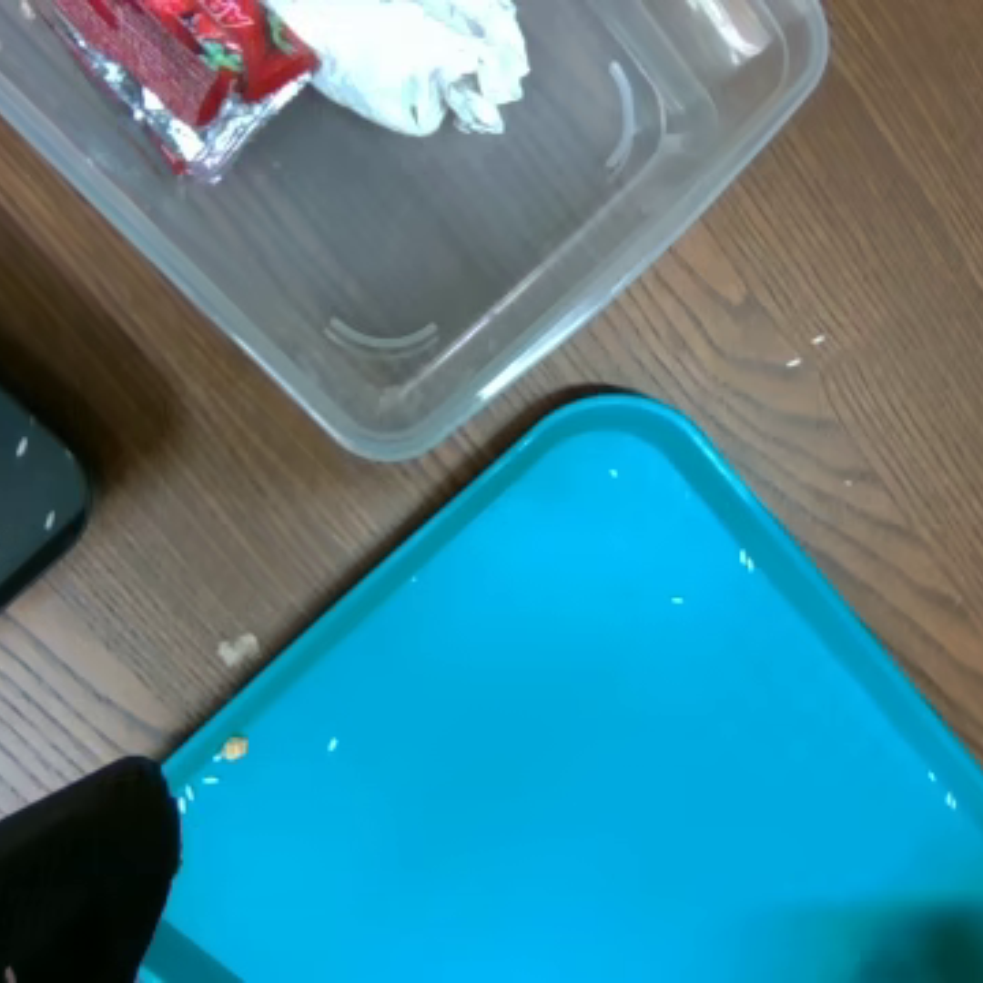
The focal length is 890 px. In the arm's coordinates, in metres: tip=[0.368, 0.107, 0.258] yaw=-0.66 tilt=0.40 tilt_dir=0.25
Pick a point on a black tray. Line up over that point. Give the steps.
Black tray: pixel (17, 492)
Spot straight below the gripper: (430, 490)
Offset right in the picture ≈ -0.139 m
Offset up in the picture ≈ 0.005 m
Picture right, in the arm's axes = (cos(yaw), sin(yaw)) = (cos(-0.66), sin(-0.66)) = (0.790, -0.613)
Picture up, in the arm's axes = (-sin(yaw), cos(yaw)) = (0.613, 0.790)
Move = offset right × picture right + offset up × picture up = -0.139 × (0.790, -0.613) + 0.005 × (0.613, 0.790) = (-0.107, 0.089) m
New position = tip + move = (0.368, 0.107) + (-0.107, 0.089) = (0.261, 0.196) m
Distance to move = √((-0.107)² + 0.089²) = 0.139 m
Already lined up (within 0.02 m)? 0.139 ≥ 0.02, so no
